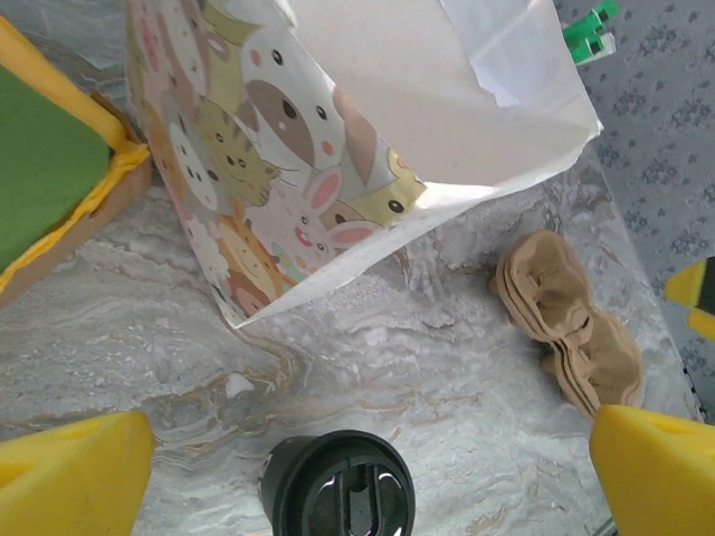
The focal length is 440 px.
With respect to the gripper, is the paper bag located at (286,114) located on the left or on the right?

left

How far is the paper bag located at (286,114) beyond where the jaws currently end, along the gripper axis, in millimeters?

around 86 millimeters

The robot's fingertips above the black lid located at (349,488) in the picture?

yes

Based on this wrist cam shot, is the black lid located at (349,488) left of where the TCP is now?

yes

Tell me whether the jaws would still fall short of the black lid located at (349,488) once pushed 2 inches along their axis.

yes

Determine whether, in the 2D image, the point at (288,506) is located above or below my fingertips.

below

